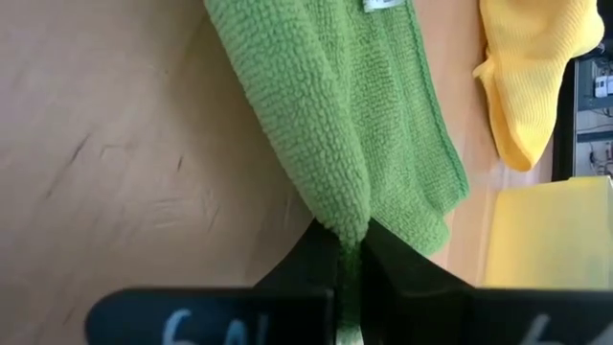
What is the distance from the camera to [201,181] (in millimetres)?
93

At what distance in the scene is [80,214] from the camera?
2.87 inches

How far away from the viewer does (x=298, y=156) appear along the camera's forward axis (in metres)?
0.091

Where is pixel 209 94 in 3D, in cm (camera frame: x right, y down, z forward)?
(-3.0, -2.4, 9.6)

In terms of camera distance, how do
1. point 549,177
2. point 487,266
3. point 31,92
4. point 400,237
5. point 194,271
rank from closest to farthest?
point 31,92 < point 194,271 < point 400,237 < point 487,266 < point 549,177

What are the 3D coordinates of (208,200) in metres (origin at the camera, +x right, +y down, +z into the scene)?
(-0.030, 0.009, 0.094)

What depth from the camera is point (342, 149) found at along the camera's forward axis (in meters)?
0.090

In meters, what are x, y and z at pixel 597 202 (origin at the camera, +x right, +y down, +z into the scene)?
(0.198, 0.021, 0.210)

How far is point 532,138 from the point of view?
0.245 metres

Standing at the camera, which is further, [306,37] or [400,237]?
[400,237]

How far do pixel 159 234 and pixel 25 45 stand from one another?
5.3cm

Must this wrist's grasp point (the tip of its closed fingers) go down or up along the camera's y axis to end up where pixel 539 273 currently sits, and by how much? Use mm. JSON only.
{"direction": "down", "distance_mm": 50}

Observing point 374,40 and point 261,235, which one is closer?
point 261,235

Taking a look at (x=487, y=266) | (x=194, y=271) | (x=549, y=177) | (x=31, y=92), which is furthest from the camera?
(x=549, y=177)

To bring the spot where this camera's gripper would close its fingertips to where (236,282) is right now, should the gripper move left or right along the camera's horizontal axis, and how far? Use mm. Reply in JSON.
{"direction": "left", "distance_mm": 33}

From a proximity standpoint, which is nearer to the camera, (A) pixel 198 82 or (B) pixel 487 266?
(A) pixel 198 82

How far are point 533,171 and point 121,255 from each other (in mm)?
391

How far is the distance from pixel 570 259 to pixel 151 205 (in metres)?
0.247

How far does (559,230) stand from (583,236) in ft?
0.041

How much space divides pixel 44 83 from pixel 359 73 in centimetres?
10.4

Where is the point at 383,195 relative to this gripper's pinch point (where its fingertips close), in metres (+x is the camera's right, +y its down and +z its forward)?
(0.022, -0.009, 0.022)

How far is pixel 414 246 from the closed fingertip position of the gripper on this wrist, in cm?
4.8

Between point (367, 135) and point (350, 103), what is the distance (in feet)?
0.051

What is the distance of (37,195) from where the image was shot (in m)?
0.068

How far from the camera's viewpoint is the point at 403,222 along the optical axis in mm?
137

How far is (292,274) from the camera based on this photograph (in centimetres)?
6.3

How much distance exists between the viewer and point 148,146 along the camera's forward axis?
0.274ft
